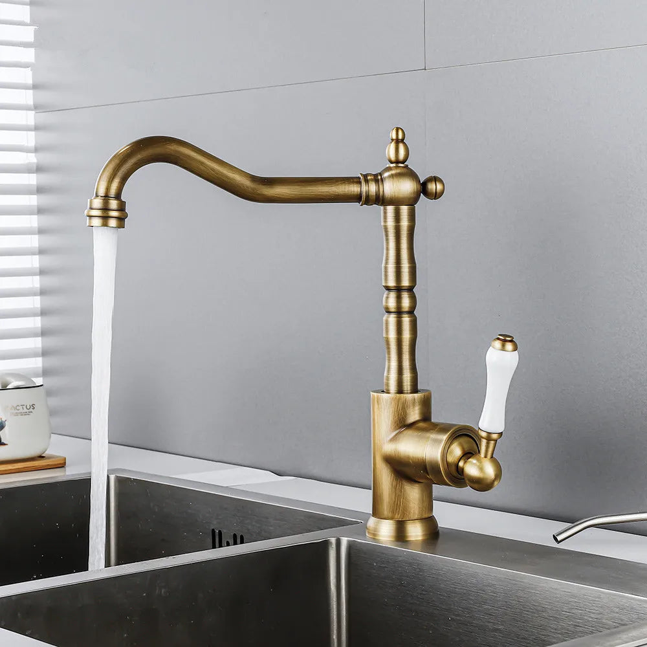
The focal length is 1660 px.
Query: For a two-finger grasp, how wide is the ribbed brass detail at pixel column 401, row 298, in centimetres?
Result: 2.1 centimetres
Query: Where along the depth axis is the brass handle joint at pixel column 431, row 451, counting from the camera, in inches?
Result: 44.4 inches
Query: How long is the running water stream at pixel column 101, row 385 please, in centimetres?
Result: 24.0 centimetres
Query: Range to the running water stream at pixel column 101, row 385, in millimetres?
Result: 1171 millimetres
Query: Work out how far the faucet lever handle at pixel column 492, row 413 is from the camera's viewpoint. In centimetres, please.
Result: 111.2 centimetres
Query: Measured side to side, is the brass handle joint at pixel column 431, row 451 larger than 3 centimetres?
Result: Yep
